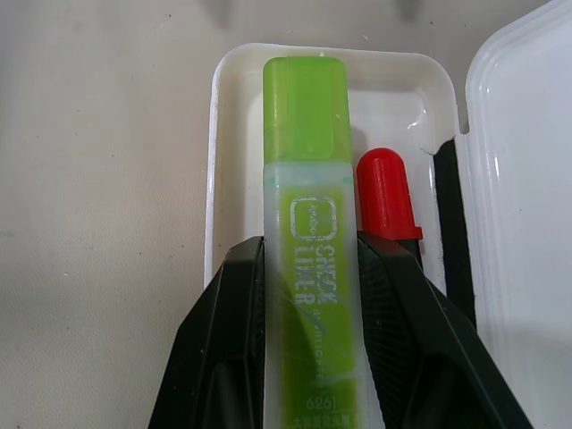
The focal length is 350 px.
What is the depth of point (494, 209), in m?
0.116
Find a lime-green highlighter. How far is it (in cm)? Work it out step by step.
Location: (305, 241)
Edge pixels: (265, 242), (356, 241)
Size in pixels = √((356 - 265)² + (242 - 241)²) = 91 px
Physical size ≈ 2.2 cm
Depth = focal length × physical size / size in pixels = 350 × 2.2 / 91 = 8.5 cm
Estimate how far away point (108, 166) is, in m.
0.130
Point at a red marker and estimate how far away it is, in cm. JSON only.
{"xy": [386, 192], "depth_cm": 11.5}
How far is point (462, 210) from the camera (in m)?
0.123
